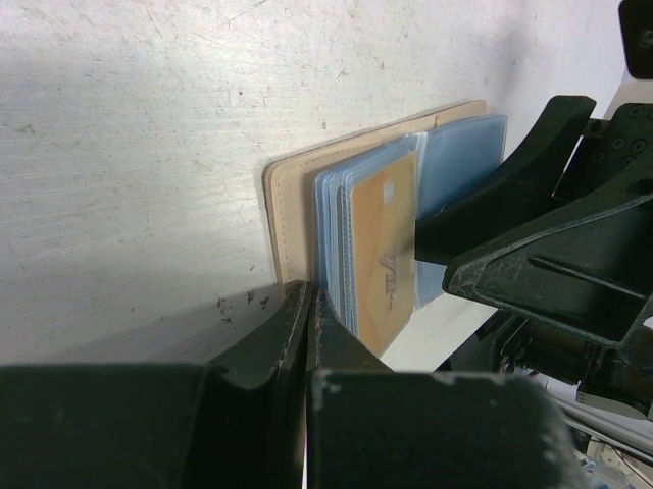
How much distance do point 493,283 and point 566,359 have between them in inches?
13.16

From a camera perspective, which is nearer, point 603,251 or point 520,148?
point 603,251

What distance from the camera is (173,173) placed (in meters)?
0.104

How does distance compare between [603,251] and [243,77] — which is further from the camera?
[603,251]

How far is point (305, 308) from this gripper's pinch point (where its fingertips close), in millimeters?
31

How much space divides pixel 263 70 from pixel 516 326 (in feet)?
1.281

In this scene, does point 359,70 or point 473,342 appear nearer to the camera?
point 359,70

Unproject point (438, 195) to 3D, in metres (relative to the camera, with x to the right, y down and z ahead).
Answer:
(0.057, -0.027, 0.200)

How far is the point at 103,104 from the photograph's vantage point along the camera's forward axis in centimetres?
8.8

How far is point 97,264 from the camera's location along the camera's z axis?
0.314 ft

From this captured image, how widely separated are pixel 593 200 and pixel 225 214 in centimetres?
13.9

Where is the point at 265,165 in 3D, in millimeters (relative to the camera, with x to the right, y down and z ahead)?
(-18, -26, 127)

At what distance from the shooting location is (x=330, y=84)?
5.46 inches

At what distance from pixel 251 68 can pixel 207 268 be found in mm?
59

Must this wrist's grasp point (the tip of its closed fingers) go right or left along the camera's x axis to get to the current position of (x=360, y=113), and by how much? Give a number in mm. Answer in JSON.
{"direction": "right", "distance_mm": 19}

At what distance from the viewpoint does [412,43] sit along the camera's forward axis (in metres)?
0.169

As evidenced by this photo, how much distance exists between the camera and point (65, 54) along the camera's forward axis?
8.1 cm

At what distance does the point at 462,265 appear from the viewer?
0.155 m

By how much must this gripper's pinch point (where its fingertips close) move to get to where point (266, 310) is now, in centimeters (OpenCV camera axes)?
(-1.5, 0.5, -0.6)

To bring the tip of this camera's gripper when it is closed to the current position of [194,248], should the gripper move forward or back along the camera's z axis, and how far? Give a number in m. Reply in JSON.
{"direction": "back", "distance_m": 0.035}

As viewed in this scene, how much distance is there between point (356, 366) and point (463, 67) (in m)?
0.187

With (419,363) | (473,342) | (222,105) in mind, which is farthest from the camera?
(473,342)

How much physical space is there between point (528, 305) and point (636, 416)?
12.49 inches

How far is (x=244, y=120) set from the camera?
0.383 ft

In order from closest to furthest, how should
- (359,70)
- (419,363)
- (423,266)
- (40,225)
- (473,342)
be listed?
1. (40,225)
2. (359,70)
3. (423,266)
4. (419,363)
5. (473,342)

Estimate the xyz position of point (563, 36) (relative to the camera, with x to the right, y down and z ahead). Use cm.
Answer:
(19.2, -17.1, 31.9)

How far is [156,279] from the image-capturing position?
108 millimetres
